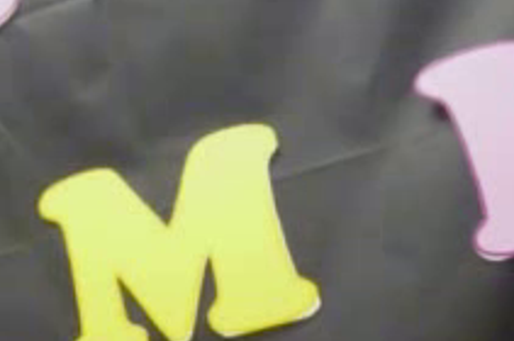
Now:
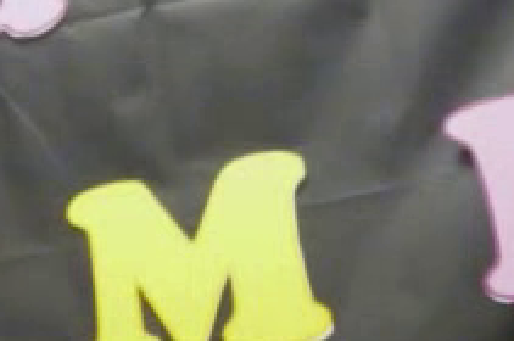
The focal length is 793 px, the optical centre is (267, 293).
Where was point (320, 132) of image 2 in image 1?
[288, 101]
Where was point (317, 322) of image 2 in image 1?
[304, 297]
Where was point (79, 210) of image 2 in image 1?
[50, 204]
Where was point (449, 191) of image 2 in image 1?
[427, 150]
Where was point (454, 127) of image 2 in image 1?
[426, 84]
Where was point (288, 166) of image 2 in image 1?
[259, 139]
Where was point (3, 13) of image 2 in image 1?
out of view
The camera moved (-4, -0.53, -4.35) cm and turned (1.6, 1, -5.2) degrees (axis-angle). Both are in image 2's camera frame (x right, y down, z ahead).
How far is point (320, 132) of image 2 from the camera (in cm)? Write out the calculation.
Same point in image 1: (288, 101)
Lens distortion: too large to triangulate
Estimated depth ≈ 108.8 cm
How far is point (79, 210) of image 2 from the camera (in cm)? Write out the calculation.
Same point in image 1: (50, 204)
Lens distortion: too large to triangulate
Estimated depth ≈ 112.2 cm
